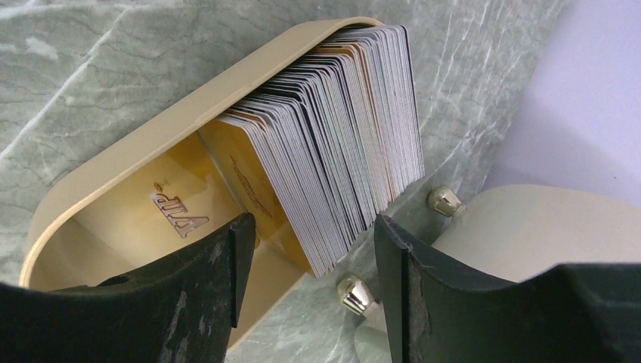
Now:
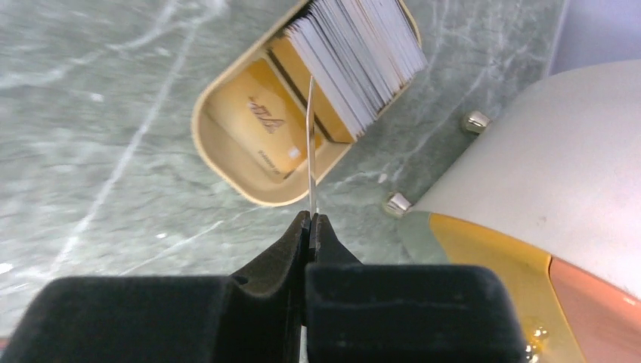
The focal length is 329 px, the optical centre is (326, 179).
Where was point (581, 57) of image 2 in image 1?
[527, 140]
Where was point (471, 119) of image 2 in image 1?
[443, 199]
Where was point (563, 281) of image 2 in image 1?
out of view
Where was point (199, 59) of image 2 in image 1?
[118, 75]
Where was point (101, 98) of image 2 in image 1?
out of view
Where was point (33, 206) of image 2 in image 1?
out of view
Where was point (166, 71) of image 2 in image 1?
[46, 87]
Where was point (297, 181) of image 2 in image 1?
hidden
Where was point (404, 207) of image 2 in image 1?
[364, 303]
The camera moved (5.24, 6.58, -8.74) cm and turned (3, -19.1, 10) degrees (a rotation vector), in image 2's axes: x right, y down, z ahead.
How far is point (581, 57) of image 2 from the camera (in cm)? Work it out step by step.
In image 1: (527, 140)
Lens distortion: small
Corrected for the turn = (527, 140) rotated by (-3, 19.1, -10) degrees = (708, 91)
Shift in x = 708 - 581 = 127 px
Pixels from centre = 708 - 326 = 382 px
Depth = (focal length · move right - pixels from centre · move ahead) / shift = (329 · 5.24 - 382 · (-8.74)) / 127 = (1723.96 - (-3338.68)) / 127 = 5062.64 / 127 = 39.9 cm
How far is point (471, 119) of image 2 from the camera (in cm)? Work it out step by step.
In image 1: (443, 199)
Lens distortion: small
Corrected for the turn = (443, 199) rotated by (-3, 19.1, -10) degrees = (593, 186)
Shift in x = 593 - 471 = 122 px
Pixels from centre = 593 - 326 = 267 px
Depth = (focal length · move right - pixels from centre · move ahead) / shift = (329 · 5.24 - 267 · (-8.74)) / 122 = (1723.96 - (-2333.58)) / 122 = 4057.54 / 122 = 33.3 cm
